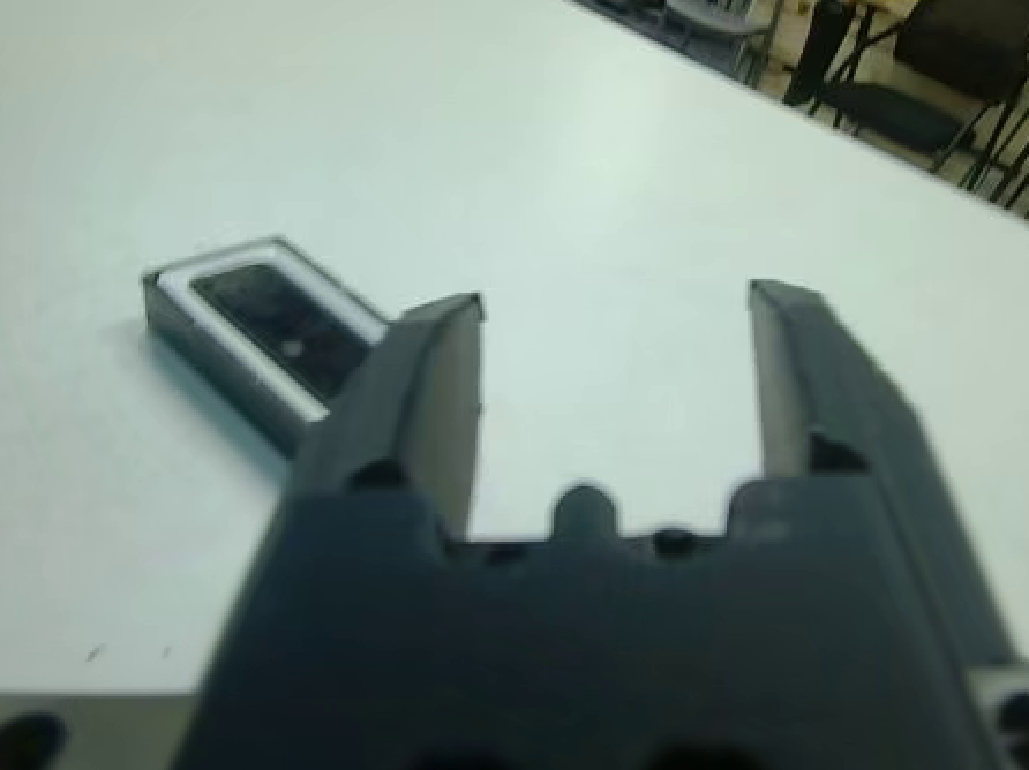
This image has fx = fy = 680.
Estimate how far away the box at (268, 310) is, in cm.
22.2
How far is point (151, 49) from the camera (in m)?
0.392
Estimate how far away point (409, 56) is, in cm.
49.1
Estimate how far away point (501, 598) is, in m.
0.053
